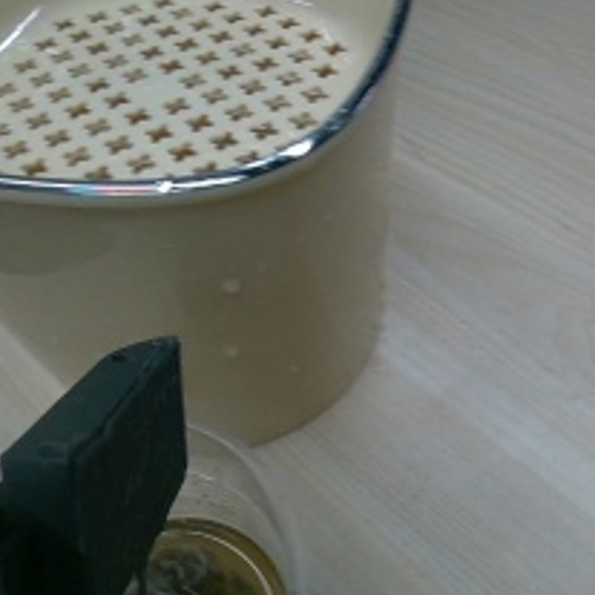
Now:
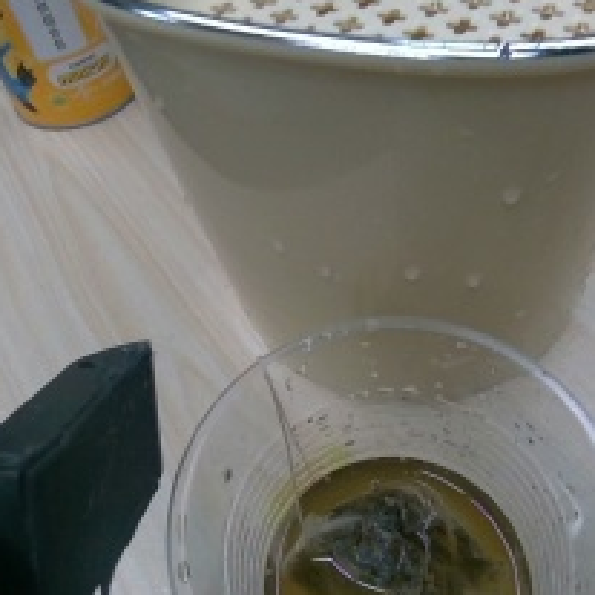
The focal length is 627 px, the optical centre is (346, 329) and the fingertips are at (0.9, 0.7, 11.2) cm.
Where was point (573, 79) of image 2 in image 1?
[239, 200]
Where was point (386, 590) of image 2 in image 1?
out of view
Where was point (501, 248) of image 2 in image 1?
[245, 325]
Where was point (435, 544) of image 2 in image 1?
out of view
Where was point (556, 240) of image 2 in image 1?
[299, 309]
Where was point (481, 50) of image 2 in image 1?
[151, 187]
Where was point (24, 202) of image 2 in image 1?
out of view
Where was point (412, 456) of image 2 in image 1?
[190, 517]
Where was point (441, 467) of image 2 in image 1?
[215, 522]
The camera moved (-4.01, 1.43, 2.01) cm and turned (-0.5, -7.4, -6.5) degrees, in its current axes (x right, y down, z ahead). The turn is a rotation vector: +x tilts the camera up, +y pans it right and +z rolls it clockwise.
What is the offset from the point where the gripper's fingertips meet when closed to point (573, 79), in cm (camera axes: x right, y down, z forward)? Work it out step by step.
Match in image 1: (239, 200)
Lens distortion: small
With the camera's turn undone = (239, 200) rotated by (0.5, 7.4, 6.5) degrees = (336, 189)
Shift in x = 336 − 573 = -237 px
Pixels from centre = 336 − 346 = -10 px
Depth = (focal length × move right − pixels from centre × move ahead) ÷ shift = (627 × (-4.01) − (-10) × 2.01) ÷ (-237) = (-2514.27 − (-20.1)) ÷ (-237) = -2494.17 ÷ (-237) = 10.5 cm
Right of the camera = (x − centre x) × depth ÷ focal length = (573 − 346) × 10.5 ÷ 627 = 3.8 cm
Down from the camera = (y − centre y) × depth ÷ focal length = (79 − 329) × 10.5 ÷ 627 = -4.2 cm
Offset = (right, down, depth) − fingertips = (3.8, -4.2, 10.5) − (0.9, 0.7, 11.2) = (2.9, -4.9, -0.7) cm
Between the fingers? no
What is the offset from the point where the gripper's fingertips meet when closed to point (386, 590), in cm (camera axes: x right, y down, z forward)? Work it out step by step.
Match in image 1: out of view, so can't triangulate
Estimated depth ≈ 13.6 cm
Right of the camera = (x − centre x) × depth ÷ focal length = (386 − 346) × 13.6 ÷ 627 = 0.9 cm
Down from the camera = (y − centre y) × depth ÷ focal length = (590 − 329) × 13.6 ÷ 627 = 5.7 cm
Offset = (right, down, depth) − fingertips = (0.9, 5.7, 13.6) − (0.9, 0.7, 11.2) = (0.0, 5.0, 2.4) cm
Between the fingers? no
